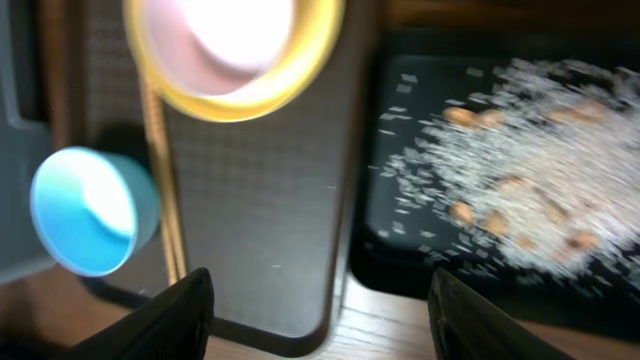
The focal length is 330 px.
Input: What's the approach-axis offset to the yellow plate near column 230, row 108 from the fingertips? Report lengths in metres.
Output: 0.201 metres
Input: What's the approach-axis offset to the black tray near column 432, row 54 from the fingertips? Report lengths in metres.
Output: 0.187 metres
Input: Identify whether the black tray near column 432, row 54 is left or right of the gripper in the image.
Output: right
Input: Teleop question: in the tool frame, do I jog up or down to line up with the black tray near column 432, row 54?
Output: up
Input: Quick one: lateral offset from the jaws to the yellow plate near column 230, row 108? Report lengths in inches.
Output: 2.9 inches left
